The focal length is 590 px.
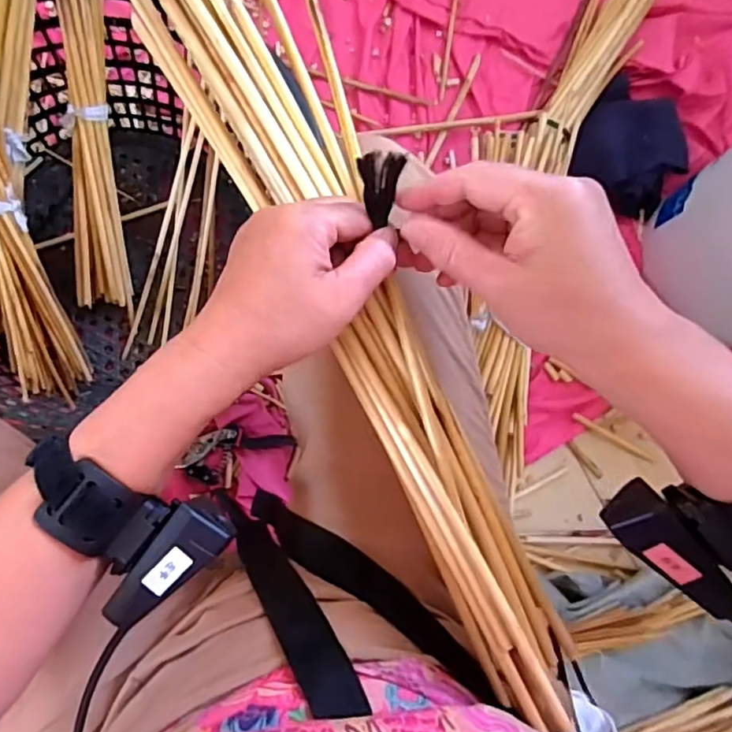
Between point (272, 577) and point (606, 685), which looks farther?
point (606, 685)

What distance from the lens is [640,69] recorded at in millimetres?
881

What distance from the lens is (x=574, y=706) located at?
433mm

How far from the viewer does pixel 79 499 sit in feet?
0.829

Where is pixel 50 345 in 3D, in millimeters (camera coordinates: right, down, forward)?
(-372, -24, 643)

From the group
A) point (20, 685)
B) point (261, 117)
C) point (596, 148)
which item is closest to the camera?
point (20, 685)

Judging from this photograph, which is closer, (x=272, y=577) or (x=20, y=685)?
(x=20, y=685)

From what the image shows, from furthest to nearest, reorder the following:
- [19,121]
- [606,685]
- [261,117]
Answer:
1. [606,685]
2. [19,121]
3. [261,117]

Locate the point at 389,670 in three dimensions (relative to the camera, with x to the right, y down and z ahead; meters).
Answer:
(0.009, 0.169, 0.338)

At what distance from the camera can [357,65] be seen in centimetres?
86.2

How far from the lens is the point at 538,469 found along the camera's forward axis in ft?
2.712

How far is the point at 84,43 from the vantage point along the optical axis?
582mm

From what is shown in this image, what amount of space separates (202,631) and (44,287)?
1.459 feet

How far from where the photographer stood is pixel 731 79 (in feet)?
3.007

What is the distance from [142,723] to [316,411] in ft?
0.711

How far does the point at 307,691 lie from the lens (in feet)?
1.012

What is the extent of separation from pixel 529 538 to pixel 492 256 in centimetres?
61.1

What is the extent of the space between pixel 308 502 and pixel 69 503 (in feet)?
0.769

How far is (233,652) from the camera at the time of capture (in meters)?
0.348

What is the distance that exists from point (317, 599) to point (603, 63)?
2.650ft

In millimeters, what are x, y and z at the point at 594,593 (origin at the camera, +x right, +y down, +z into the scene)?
(259, 268, 753)

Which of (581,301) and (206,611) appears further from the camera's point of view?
(206,611)

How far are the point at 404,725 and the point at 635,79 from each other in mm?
908
